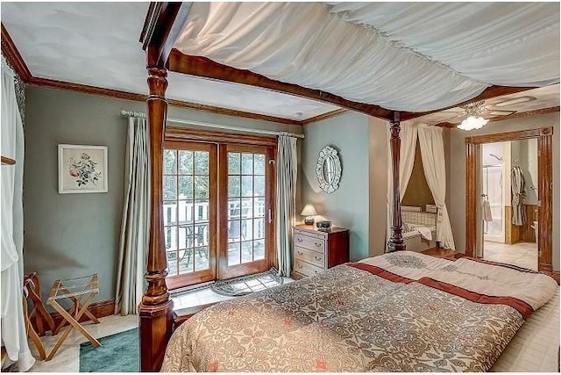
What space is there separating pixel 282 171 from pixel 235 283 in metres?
1.71

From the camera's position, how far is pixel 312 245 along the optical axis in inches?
146

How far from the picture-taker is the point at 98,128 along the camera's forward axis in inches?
118

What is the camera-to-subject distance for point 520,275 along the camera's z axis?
5.64 feet

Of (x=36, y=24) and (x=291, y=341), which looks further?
(x=36, y=24)

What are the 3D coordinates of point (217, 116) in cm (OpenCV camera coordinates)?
(-84, -95, 379)

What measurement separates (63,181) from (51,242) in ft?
2.02

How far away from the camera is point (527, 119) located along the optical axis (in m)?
3.91

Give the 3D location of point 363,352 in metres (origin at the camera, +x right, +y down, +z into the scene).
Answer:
(0.29, 0.58, 0.99)

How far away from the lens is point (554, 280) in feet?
5.52

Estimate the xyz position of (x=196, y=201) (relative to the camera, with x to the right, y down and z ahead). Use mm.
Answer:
(-1108, 186, 3744)

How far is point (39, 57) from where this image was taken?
224 centimetres

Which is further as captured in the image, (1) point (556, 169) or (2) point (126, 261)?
(1) point (556, 169)

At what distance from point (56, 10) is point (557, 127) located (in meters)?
5.25

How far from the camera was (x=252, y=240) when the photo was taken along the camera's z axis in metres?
4.24

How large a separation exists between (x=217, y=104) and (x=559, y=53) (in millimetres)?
3158

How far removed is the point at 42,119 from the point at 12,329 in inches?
73.2

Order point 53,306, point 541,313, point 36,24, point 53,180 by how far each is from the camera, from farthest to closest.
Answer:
point 53,180
point 53,306
point 36,24
point 541,313

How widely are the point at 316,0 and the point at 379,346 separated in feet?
4.27

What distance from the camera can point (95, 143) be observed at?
2996 mm

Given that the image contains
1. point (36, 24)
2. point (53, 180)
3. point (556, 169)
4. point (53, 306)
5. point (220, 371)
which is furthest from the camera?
point (556, 169)

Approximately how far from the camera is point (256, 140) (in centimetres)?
409

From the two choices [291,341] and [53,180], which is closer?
[291,341]
